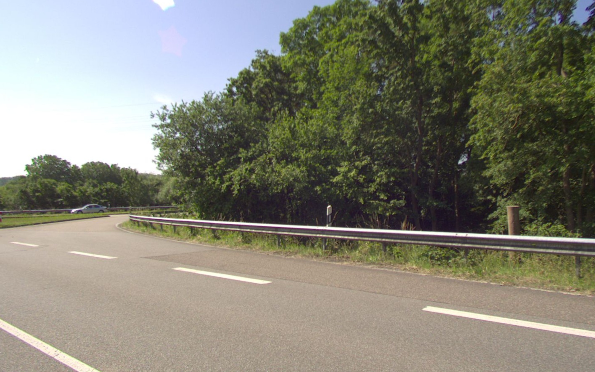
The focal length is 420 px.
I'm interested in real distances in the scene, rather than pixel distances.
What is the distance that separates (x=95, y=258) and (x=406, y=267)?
27.9 ft

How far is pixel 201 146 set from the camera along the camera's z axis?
32.7m

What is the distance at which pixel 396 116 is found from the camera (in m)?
23.5

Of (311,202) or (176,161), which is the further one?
(176,161)

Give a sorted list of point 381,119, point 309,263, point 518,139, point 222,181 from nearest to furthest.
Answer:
1. point 309,263
2. point 518,139
3. point 381,119
4. point 222,181

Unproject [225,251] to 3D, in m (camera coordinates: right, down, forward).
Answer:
(-2.25, 1.99, 13.03)

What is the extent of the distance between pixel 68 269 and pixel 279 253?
17.2 ft

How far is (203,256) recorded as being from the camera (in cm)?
1180

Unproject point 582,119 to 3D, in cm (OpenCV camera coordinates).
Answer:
(1134, -257, 1675)

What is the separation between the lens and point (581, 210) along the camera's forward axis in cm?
1879

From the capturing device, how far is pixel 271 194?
81.8 ft

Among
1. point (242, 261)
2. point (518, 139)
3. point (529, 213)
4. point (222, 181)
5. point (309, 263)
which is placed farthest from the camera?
point (222, 181)

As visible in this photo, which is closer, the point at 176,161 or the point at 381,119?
the point at 381,119

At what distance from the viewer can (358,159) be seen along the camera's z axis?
87.0 ft

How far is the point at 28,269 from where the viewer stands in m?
9.68

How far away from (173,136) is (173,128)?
2.27 ft

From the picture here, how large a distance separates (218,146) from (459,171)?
15.4 meters

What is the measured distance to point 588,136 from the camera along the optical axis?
16.3 meters

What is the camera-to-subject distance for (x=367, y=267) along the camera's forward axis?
30.6ft

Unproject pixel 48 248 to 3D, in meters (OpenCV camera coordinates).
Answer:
(-9.00, 2.18, 15.11)

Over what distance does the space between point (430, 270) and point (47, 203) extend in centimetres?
7687

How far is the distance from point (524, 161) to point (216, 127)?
2183cm

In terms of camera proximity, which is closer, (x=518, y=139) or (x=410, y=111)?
(x=518, y=139)
